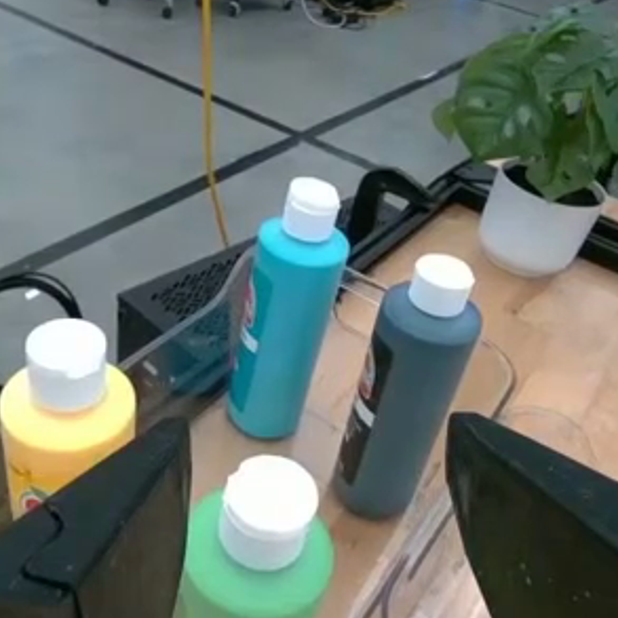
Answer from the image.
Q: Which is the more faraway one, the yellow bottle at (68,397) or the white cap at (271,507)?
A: the yellow bottle
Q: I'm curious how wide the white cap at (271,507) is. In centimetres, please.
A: 2.6 centimetres
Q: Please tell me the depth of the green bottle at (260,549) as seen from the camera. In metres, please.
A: 0.199 metres
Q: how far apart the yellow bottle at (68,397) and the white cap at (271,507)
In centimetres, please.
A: 8.4 centimetres
